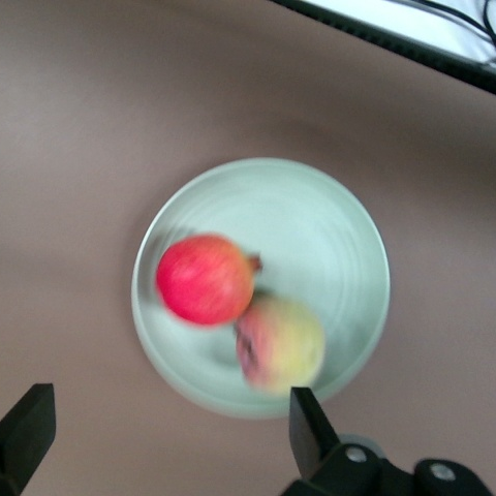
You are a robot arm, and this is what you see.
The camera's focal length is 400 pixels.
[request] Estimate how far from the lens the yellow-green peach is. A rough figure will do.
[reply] around 12 inches
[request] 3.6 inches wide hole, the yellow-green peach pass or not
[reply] yes
